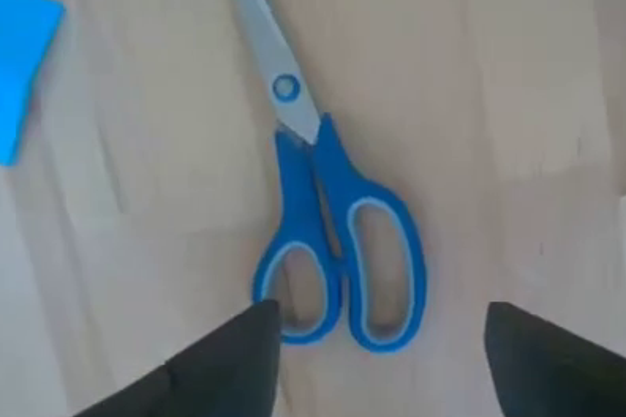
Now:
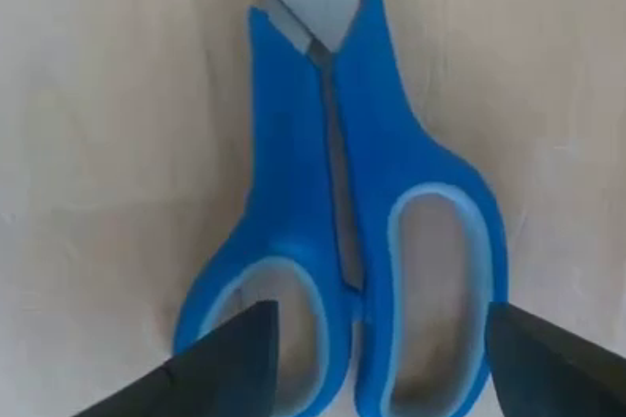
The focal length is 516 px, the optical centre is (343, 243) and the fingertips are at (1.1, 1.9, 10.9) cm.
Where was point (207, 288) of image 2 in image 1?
[265, 262]
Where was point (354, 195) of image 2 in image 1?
[328, 206]
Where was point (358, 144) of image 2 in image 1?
[327, 182]
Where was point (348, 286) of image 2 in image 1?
[334, 257]
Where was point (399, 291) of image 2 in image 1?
[361, 261]
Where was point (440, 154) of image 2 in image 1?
[369, 184]
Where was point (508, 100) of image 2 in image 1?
[409, 156]
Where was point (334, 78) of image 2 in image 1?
[313, 154]
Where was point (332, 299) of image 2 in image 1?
[327, 265]
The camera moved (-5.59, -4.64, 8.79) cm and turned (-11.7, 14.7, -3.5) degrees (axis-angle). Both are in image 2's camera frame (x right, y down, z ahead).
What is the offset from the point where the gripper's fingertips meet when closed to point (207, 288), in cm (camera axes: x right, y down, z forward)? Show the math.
Match in image 1: (265, 262)
Lens distortion: small
Without the rotation = (265, 262) rotated by (11.7, -14.7, 3.5) degrees = (120, 143)
Disparity in y = 143 − 288 = -145 px
Pixels from centre = 143 − 243 = -100 px
Depth = (focal length × move down − pixels from centre × move ahead) ÷ disparity = (516 × (-4.64) − (-100) × 8.79) ÷ (-145) = (-2394.24 − (-879)) ÷ (-145) = -1515.24 ÷ (-145) = 10.4 cm
Right of the camera = (x − centre x) × depth ÷ focal length = (207 − 343) × 10.4 ÷ 516 = -2.7 cm
Down from the camera = (y − centre y) × depth ÷ focal length = (288 − 243) × 10.4 ÷ 516 = 0.9 cm
Offset = (right, down, depth) − fingertips = (-2.7, 0.9, 10.4) − (1.1, 1.9, 10.9) = (-3.8, -1.0, -0.5) cm
Between the fingers? maybe
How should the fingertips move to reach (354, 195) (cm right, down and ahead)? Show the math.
Match in image 1: (328, 206)
Lens distortion: small
Without the rotation = (328, 206) rotated by (11.7, -14.7, 3.5) degrees = (194, 87)
Disparity in x = 194 − 354 = -160 px
Pixels from centre = 194 − 343 = -149 px
Depth = (focal length × move right − pixels from centre × move ahead) ÷ disparity = (516 × (-5.59) − (-149) × 8.79) ÷ (-160) = (-2884.44 − (-1309.71)) ÷ (-160) = -1574.73 ÷ (-160) = 9.8 cm
Right of the camera = (x − centre x) × depth ÷ focal length = (354 − 343) × 9.8 ÷ 516 = 0.2 cm
Down from the camera = (y − centre y) × depth ÷ focal length = (195 − 243) × 9.8 ÷ 516 = -0.9 cm
Offset = (right, down, depth) − fingertips = (0.2, -0.9, 9.8) − (1.1, 1.9, 10.9) = (-0.9, -2.8, -1.1) cm
Between the fingers? no
